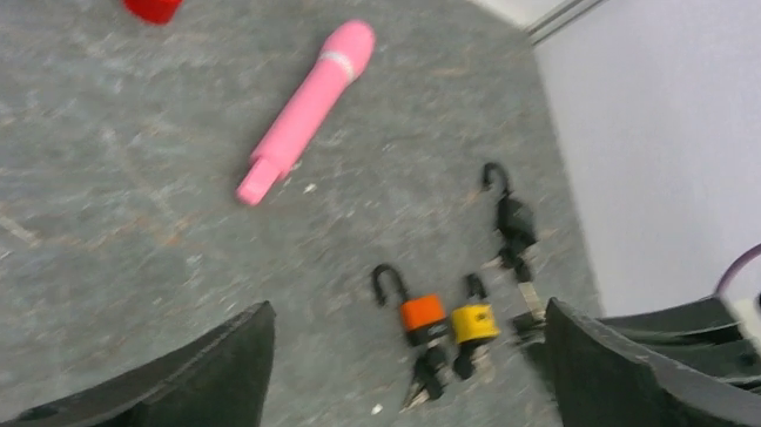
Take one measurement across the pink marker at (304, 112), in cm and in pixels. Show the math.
Real size ≈ 3.2 cm
Edge pixels: (288, 102), (320, 123)
Apparent size = √((320 − 288)² + (123 − 102)²) = 38 px
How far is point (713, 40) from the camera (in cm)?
71.9
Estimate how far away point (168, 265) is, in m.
0.352
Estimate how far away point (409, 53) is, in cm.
62.0
